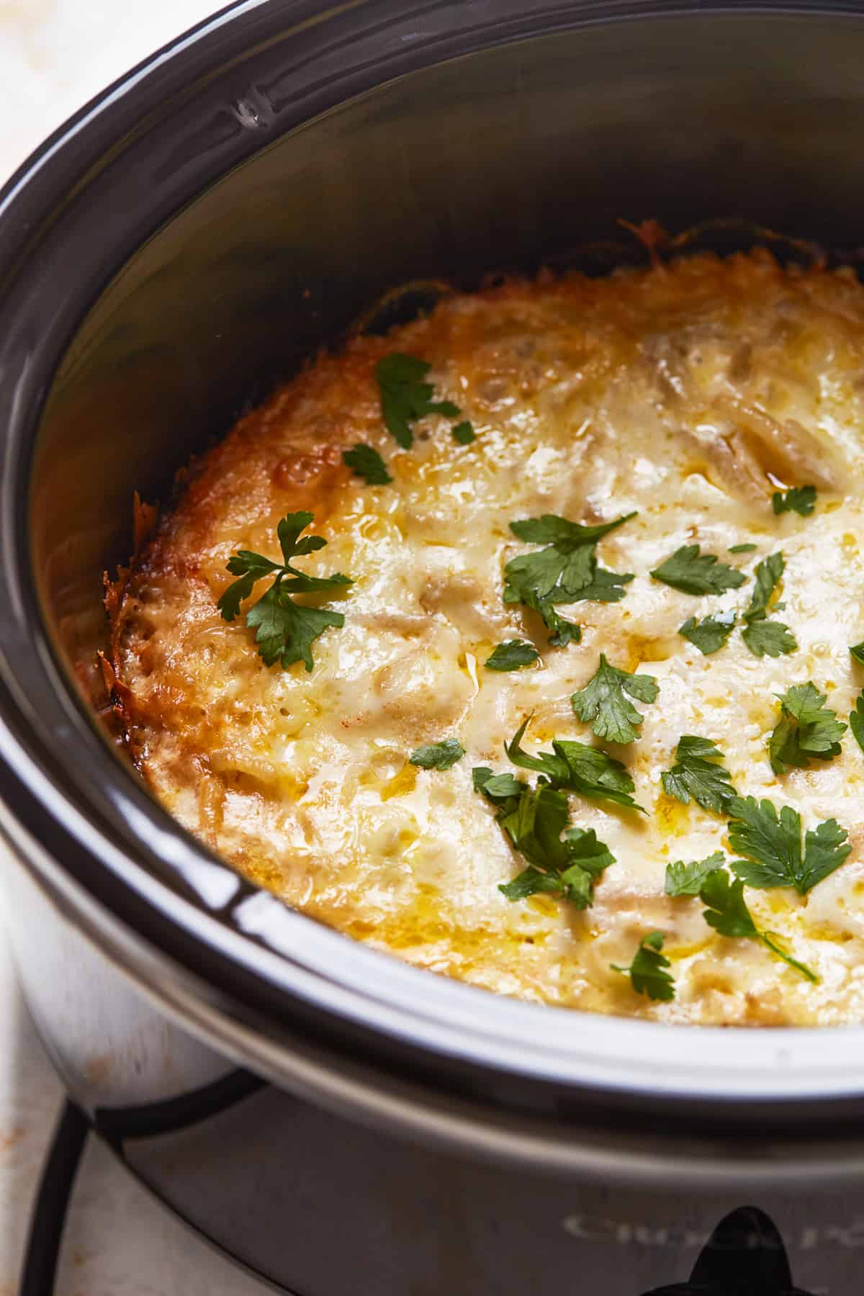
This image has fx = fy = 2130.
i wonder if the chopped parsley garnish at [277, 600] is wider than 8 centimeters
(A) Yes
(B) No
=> B
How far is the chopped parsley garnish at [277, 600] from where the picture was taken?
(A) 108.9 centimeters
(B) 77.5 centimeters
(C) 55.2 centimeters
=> C
